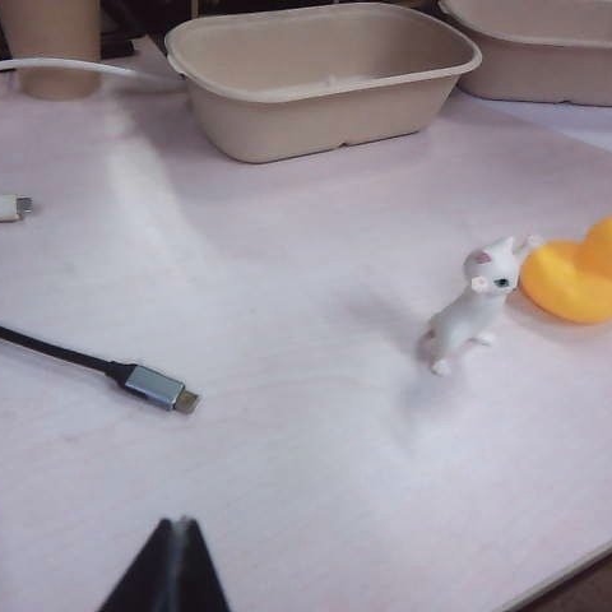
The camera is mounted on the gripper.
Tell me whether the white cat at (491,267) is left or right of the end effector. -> Right
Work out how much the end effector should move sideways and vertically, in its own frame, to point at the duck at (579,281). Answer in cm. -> Right 15.3cm / down 3.1cm
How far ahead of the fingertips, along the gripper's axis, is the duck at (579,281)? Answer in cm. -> Approx. 16.0cm
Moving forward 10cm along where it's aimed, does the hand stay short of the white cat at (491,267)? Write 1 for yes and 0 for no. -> 1
